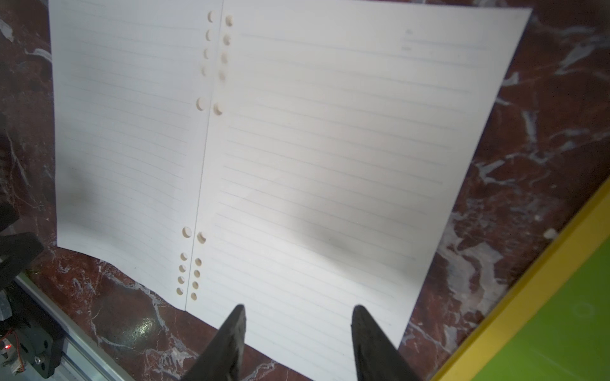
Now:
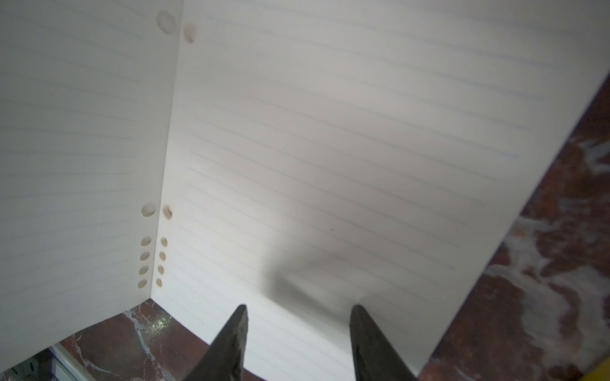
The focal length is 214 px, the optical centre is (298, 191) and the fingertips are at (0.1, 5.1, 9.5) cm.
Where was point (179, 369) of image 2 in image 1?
[191, 339]
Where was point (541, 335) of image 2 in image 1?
[459, 291]
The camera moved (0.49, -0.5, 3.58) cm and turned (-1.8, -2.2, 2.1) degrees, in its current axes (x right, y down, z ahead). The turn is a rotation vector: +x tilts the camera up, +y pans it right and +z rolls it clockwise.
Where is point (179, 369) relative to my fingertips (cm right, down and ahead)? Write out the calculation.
Match in image 1: (191, 339)
Lens distortion: small
With the camera's turn undone = (191, 339) rotated by (1.8, 2.2, -2.1) degrees = (208, 330)
Shift in y = 330 - 369 = -39 px
Pixels from centre = 330 - 191 = 139 px
Depth = (focal length * move down - pixels from centre * move ahead) / shift = (214 * (-0.5) - 139 * 3.58) / (-39) = (-107 - 497.62) / (-39) = -604.62 / (-39) = 15.5 cm
Right of the camera ≈ -8.6 cm
Down from the camera ≈ 12.0 cm
Offset = (right, down, depth) - fingertips = (-8.6, 12.0, 15.5) - (0.1, 5.1, 9.5) = (-8.7, 6.9, 6.0) cm
Is that point where the fingertips would close? no
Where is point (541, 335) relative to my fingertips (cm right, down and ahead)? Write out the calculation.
Match in image 1: (459, 291)
Lens distortion: small
With the camera's turn undone = (459, 291) rotated by (1.8, 2.2, -2.1) degrees = (473, 280)
Shift in x = 473 - 541 = -68 px
Pixels from centre = 473 - 298 = 175 px
Depth = (focal length * move right - pixels from centre * move ahead) / shift = (214 * 0.49 - 175 * 3.58) / (-68) = (104.86 - 626.5) / (-68) = -521.64 / (-68) = 7.7 cm
Right of the camera ≈ 8.7 cm
Down from the camera ≈ 4.8 cm
Offset = (right, down, depth) - fingertips = (8.7, 4.8, 7.7) - (0.1, 5.1, 9.5) = (8.6, -0.3, -1.8) cm
Is that point where the fingertips would close? no
